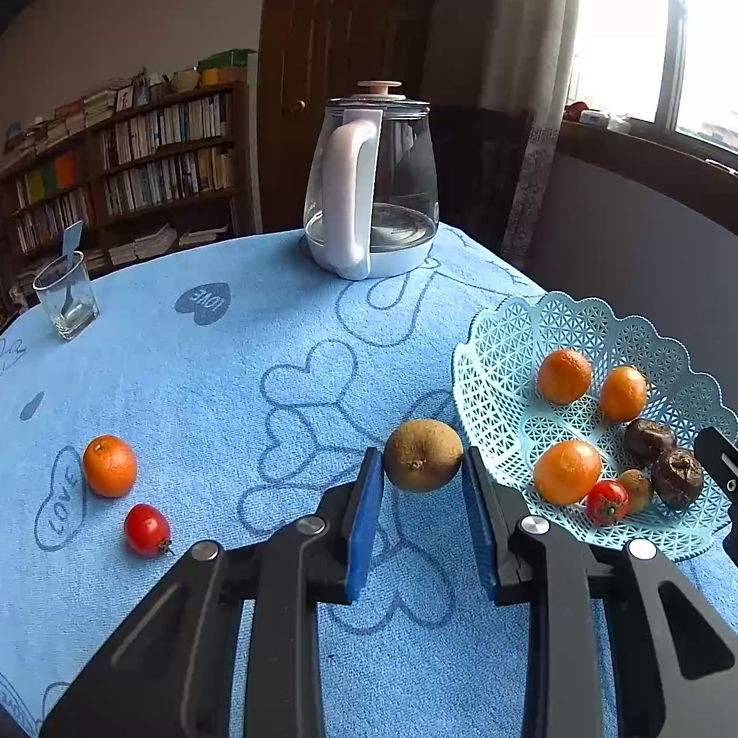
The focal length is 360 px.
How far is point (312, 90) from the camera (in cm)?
128.4
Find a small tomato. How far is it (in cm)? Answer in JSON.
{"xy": [606, 501], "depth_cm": 17.0}
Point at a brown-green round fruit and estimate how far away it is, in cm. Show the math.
Location: (423, 455)
Edge pixels: (384, 455), (462, 455)
Size in pixels = 462 - 384 = 78 px
Physical size ≈ 2.6 cm
Depth = focal length · physical size / size in pixels = 360 · 2.6 / 78 = 12.0 cm
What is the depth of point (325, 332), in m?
0.28
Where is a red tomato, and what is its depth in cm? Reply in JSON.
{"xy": [147, 529], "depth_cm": 13.0}
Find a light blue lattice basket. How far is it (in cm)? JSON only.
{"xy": [502, 343], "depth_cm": 25.2}
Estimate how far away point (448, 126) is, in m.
1.12
